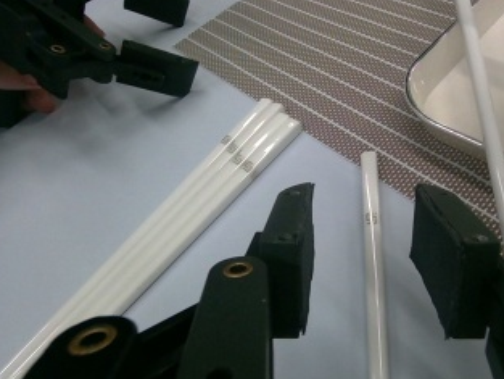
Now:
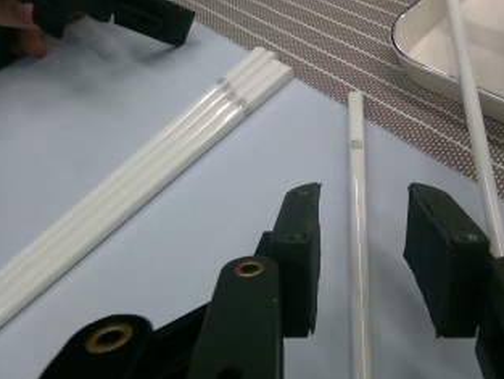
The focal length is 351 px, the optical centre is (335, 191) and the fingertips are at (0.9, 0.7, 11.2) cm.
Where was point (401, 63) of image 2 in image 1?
[417, 112]
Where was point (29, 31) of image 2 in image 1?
[35, 90]
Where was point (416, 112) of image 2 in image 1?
[436, 172]
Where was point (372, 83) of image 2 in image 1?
[387, 137]
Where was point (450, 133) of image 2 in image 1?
[475, 199]
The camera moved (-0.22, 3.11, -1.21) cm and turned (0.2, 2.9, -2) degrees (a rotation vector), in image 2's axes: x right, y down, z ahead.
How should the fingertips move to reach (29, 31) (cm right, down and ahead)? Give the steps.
Match in image 1: (35, 90)
Lens distortion: small
Without the rotation = (35, 90) rotated by (-0.2, -2.9, 2) degrees = (7, 75)
Parallax in y = 75 − 31 = 44 px
Pixels from centre = 75 − 191 = -116 px
Depth = (focal length × move down − pixels from centre × move ahead) / parallax = (351 × 3.11 − (-116) × (-1.21)) / 44 = (1091.61 − 140.36) / 44 = 951.25 / 44 = 21.6 cm
Right of the camera ≈ -19.0 cm
Down from the camera ≈ -9.9 cm
From the fingertips = (right, down, depth) − fingertips = (-19.0, -9.9, 21.6) − (0.9, 0.7, 11.2) = (-19.9, -10.6, 10.4) cm
Between the fingers? no
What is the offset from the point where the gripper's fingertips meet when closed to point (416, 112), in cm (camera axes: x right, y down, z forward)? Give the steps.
Match in image 1: (436, 172)
Lens distortion: small
Without the rotation = (436, 172) rotated by (-0.2, -2.9, 2) degrees = (418, 177)
Parallax in y = 177 − 112 = 65 px
Pixels from centre = 177 − 191 = -14 px
Depth = (focal length × move down − pixels from centre × move ahead) / parallax = (351 × 3.11 − (-14) × (-1.21)) / 65 = (1091.61 − 16.94) / 65 = 1074.67 / 65 = 16.5 cm
Right of the camera = (x − centre x) × depth / focal length = (416 − 335) × 16.5 / 351 = 3.8 cm
Down from the camera = (y − centre y) × depth / focal length = (112 − 191) × 16.5 / 351 = -3.7 cm
From the fingertips = (right, down, depth) − fingertips = (3.8, -3.7, 16.5) − (0.9, 0.7, 11.2) = (2.9, -4.4, 5.3) cm
Between the fingers? no
